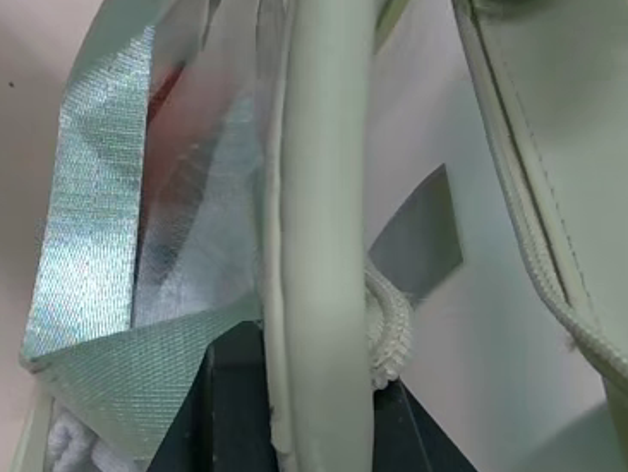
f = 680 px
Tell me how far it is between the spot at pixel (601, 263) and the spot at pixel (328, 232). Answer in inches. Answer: Approx. 2.3 in.
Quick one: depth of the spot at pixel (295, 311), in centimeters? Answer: Approx. 6.5 cm.
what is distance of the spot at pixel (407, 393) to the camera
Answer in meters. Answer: Approx. 0.073 m.
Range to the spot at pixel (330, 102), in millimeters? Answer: Approx. 69 mm.
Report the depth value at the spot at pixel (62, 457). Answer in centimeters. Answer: Approx. 15.3 cm.
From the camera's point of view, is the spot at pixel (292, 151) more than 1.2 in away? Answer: Yes.
